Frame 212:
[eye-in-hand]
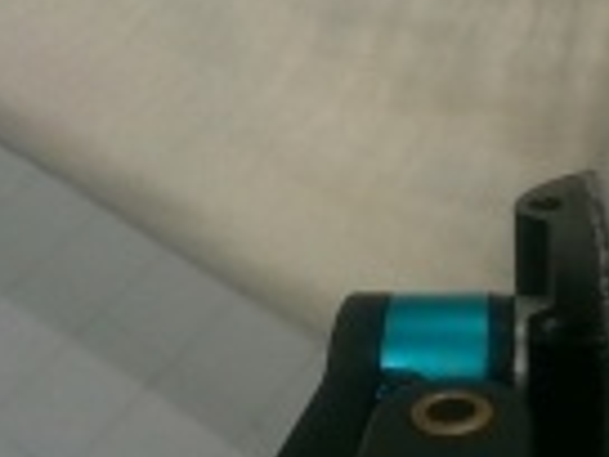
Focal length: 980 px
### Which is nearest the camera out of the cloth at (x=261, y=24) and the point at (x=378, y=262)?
point at (x=378, y=262)

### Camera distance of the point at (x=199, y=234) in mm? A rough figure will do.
178

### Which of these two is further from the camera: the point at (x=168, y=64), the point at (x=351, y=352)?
point at (x=168, y=64)

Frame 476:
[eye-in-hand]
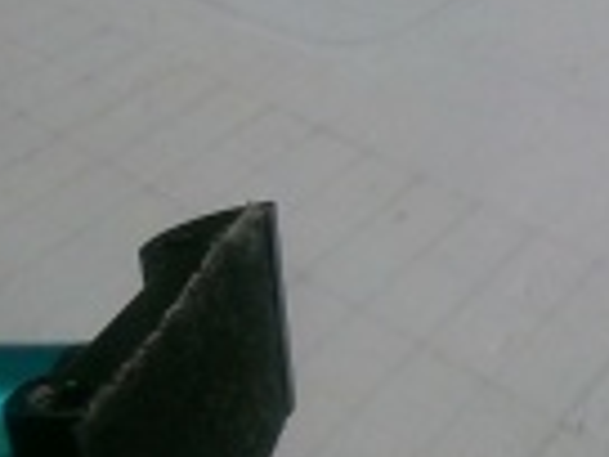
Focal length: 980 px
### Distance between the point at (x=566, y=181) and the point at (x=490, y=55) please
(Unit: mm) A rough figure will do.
69

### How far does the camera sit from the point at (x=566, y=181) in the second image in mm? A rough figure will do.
266

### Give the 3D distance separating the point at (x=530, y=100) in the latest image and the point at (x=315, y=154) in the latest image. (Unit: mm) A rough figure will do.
69

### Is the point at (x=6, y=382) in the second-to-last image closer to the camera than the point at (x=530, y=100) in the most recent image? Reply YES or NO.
YES

